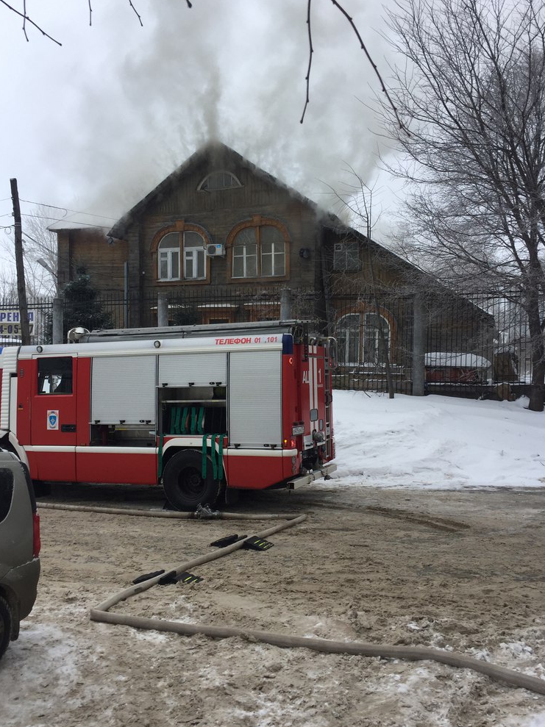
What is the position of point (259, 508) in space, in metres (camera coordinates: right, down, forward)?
(-0.20, 2.15, 9.76)

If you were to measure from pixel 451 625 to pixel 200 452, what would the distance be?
5244mm

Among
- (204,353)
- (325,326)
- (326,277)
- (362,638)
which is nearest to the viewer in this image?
(362,638)

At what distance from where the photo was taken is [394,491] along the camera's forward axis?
1071 centimetres

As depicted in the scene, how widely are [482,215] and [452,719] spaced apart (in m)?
12.7

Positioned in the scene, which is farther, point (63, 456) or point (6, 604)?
point (63, 456)

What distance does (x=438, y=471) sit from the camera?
39.8 feet

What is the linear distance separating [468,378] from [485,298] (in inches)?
89.5

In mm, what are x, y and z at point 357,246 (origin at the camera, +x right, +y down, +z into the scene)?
(3157, -4368, 24441)

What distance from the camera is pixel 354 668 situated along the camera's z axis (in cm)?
408

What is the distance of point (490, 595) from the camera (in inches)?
210

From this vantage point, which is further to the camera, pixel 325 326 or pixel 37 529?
pixel 325 326

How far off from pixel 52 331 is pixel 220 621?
54.1 ft

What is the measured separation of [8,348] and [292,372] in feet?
16.3

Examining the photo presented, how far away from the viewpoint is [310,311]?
20412 mm

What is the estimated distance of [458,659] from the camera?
4031 millimetres

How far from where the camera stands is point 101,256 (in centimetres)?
2984

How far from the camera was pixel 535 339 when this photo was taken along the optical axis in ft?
48.8

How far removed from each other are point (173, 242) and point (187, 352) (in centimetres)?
1984

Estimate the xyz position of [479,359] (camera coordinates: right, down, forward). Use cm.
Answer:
(512, -9, 1626)

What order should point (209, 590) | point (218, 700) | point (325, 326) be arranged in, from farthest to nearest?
point (325, 326)
point (209, 590)
point (218, 700)

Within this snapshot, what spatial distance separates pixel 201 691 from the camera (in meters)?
3.85

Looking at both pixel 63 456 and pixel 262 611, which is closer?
pixel 262 611
